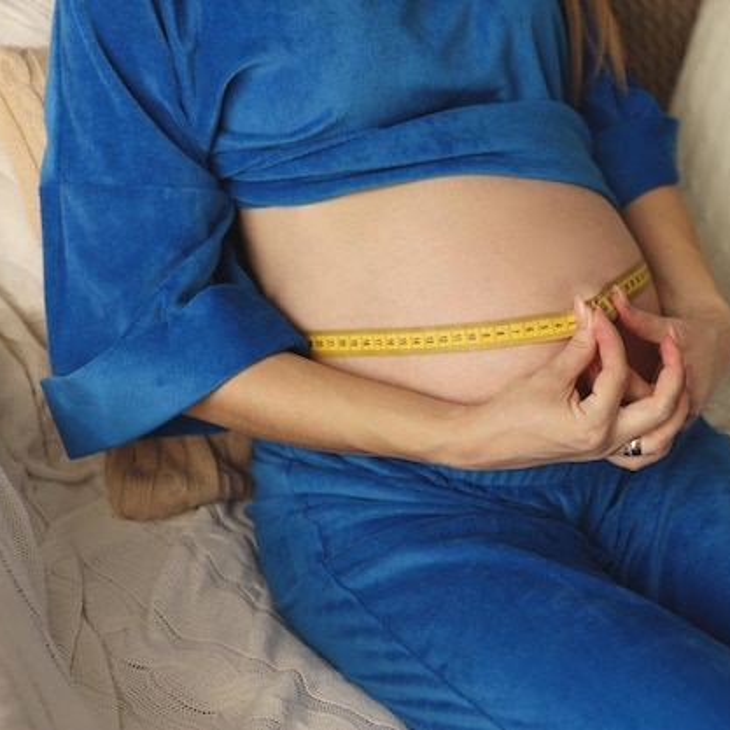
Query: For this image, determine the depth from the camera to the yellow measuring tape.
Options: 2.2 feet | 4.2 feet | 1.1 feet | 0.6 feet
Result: 4.2 feet
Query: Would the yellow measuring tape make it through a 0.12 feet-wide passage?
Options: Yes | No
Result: Yes
